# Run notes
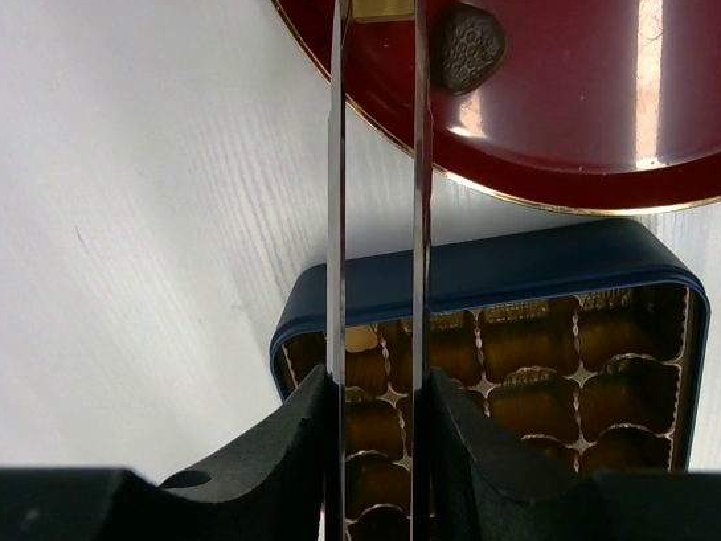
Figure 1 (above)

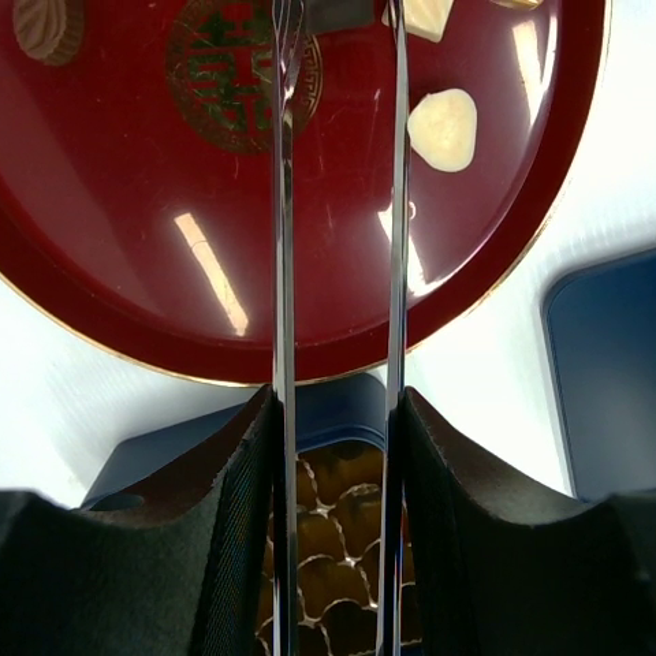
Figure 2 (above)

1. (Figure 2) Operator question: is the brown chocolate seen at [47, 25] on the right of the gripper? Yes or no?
No.
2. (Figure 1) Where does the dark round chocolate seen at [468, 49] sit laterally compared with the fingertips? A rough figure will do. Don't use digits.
Right by thirty-four millimetres.
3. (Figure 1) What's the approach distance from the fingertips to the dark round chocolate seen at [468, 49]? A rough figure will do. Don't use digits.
One hundred nineteen millimetres.
